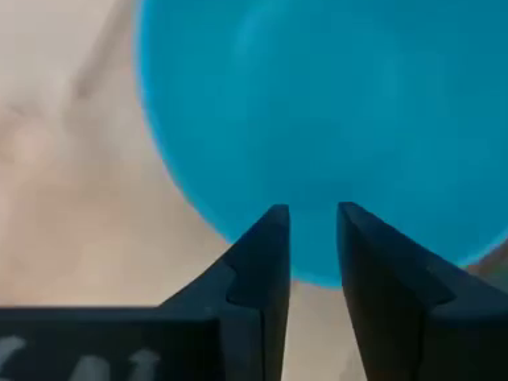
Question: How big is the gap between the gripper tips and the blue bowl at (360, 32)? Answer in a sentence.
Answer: The separation between the fingertips and the blue bowl at (360, 32) measures 11.4 centimetres.

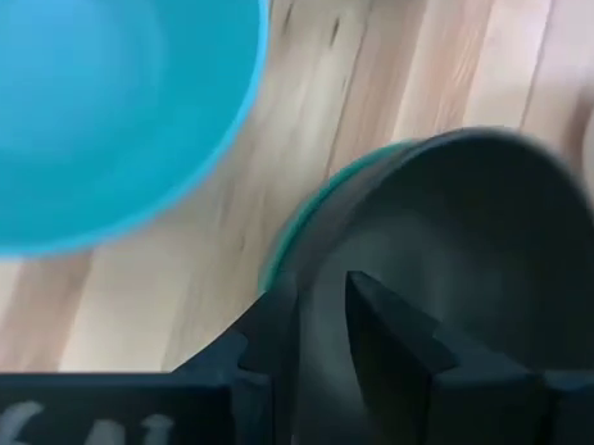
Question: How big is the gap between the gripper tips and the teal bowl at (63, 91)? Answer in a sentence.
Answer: The separation between the fingertips and the teal bowl at (63, 91) measures 14.4 centimetres.

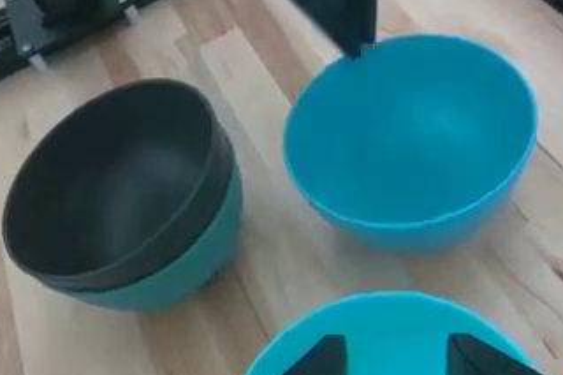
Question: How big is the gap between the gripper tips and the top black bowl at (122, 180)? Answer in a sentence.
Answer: The separation between the fingertips and the top black bowl at (122, 180) measures 35.3 centimetres.

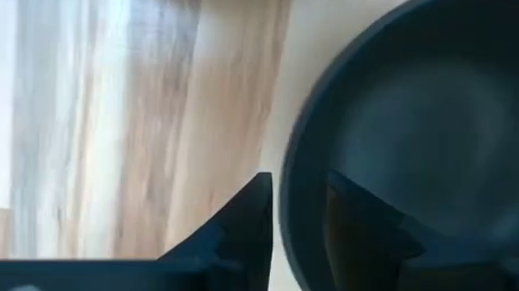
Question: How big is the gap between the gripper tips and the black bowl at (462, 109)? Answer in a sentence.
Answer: The separation between the fingertips and the black bowl at (462, 109) measures 11.0 centimetres.

